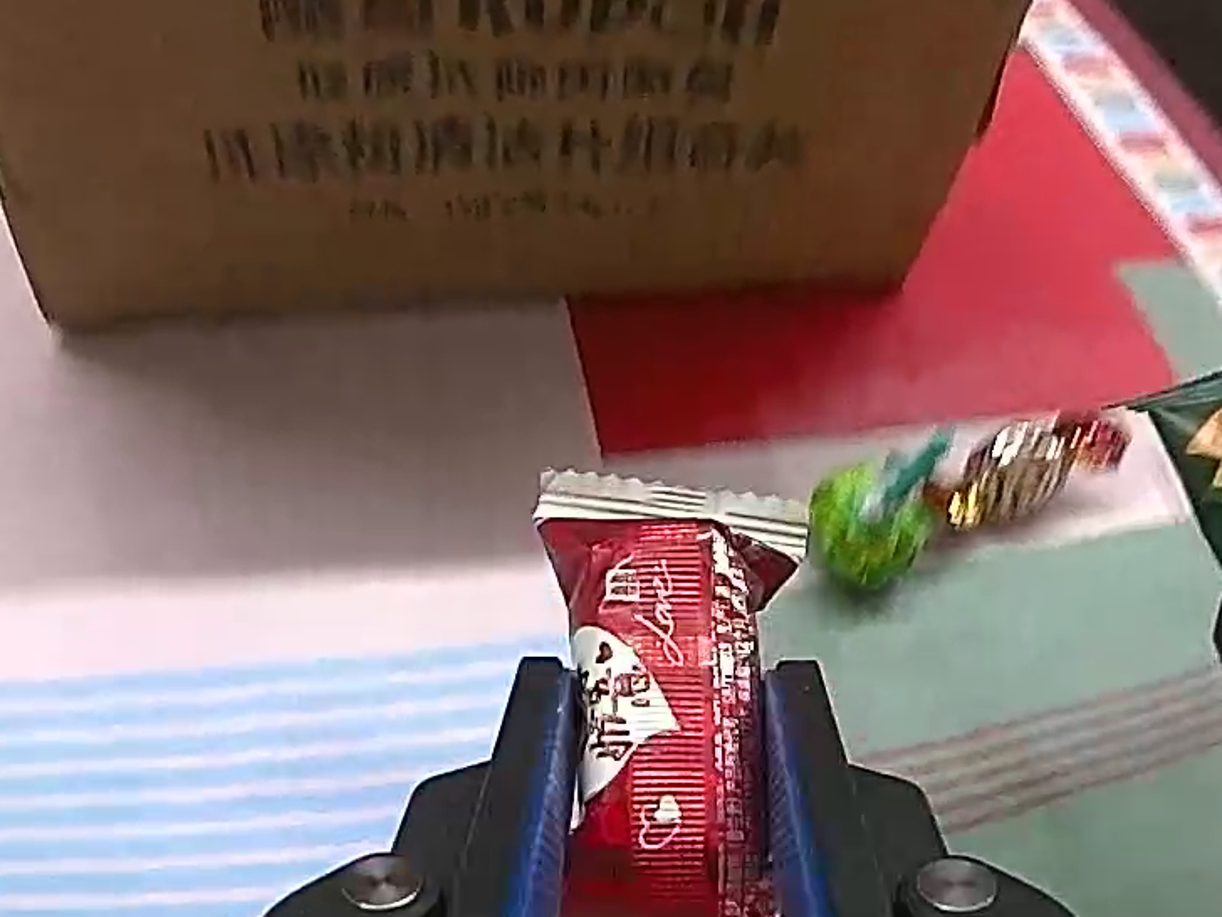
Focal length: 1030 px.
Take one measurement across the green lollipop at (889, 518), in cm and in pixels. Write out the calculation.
Physical size ≈ 2.7 cm
Opposite edges: (867, 462), (911, 571)
Size in pixels = √((911 − 867)² + (571 − 462)²) = 118 px
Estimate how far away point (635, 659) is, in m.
0.117
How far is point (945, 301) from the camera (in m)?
0.286
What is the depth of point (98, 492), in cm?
20.8
